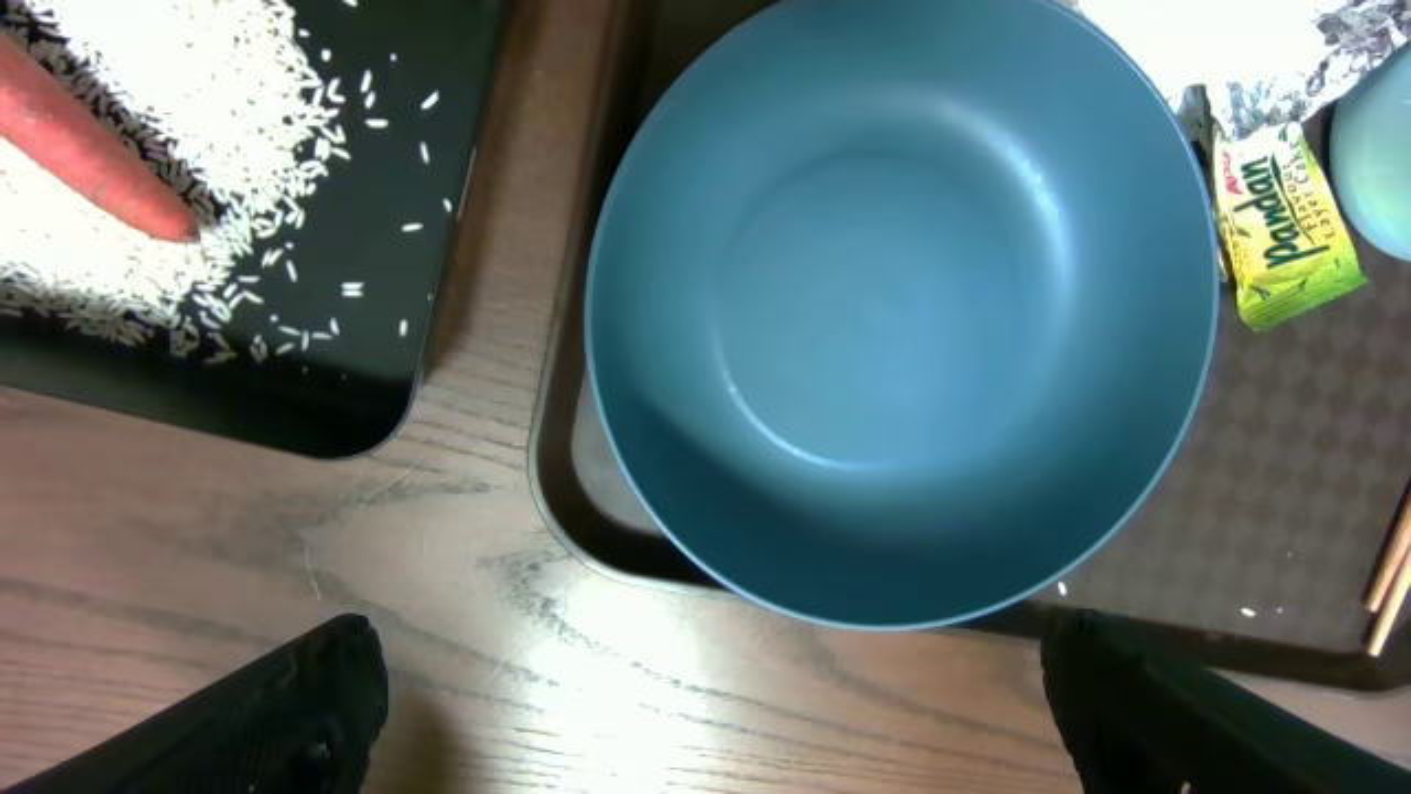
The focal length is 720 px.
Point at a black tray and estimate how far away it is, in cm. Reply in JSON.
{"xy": [1257, 530], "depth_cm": 30.2}
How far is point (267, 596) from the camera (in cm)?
26.4
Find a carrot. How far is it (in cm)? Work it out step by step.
Pixel: (51, 129)
Endpoints: (60, 178), (106, 128)
Size in the image = sqrt((106 - 60)^2 + (178 - 128)^2) = 68 px
True size ≈ 2.0 cm
Depth = focal length * true size / size in the image = 720 * 2.0 / 68 = 21.2 cm
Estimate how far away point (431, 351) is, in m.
0.25
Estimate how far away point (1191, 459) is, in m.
0.29
